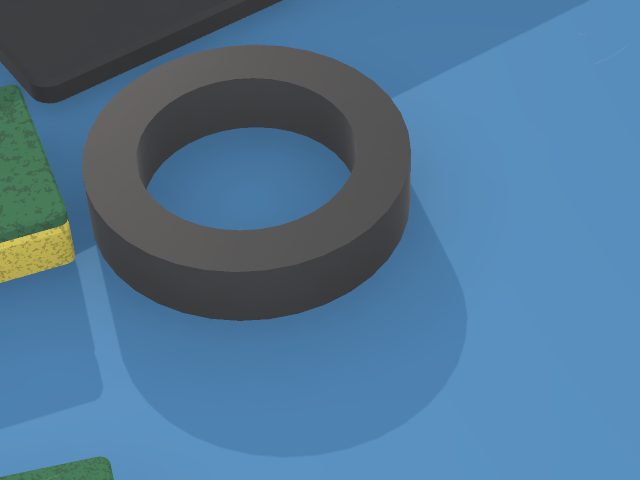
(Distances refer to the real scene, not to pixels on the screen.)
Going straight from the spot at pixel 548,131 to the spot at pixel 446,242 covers 3 inches.
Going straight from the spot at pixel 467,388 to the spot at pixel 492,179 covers 4 inches.
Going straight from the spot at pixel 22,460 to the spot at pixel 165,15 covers 8 inches.
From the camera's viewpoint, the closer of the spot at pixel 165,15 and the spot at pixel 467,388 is the spot at pixel 467,388.
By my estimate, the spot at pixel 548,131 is 25 inches from the camera.
